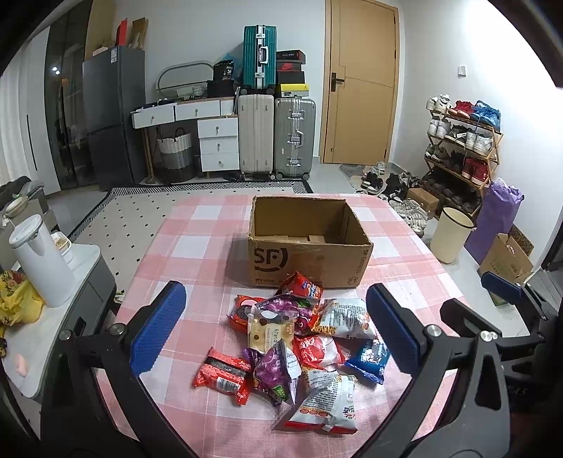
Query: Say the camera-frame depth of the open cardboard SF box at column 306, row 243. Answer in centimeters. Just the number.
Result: 33.9
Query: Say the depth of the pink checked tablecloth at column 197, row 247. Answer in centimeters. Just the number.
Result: 49.2
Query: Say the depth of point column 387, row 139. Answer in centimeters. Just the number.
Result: 242.2
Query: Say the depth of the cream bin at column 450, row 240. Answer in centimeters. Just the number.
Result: 100.8
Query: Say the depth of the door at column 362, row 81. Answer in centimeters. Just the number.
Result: 201.0
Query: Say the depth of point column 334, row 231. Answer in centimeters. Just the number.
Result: 52.2
